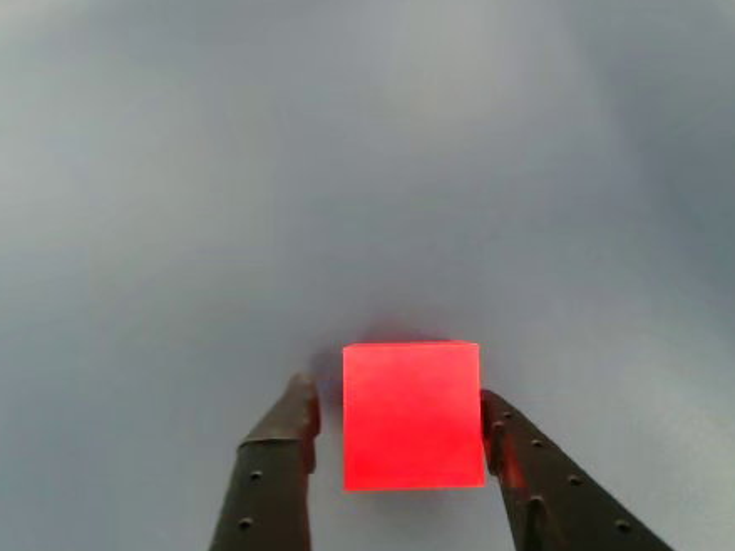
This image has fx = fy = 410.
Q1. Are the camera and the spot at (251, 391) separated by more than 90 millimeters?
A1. Yes.

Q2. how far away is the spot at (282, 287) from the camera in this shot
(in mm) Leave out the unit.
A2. 155

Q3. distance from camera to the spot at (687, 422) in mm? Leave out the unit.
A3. 142

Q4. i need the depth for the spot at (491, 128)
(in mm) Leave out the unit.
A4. 159

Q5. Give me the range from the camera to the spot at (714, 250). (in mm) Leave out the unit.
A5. 149

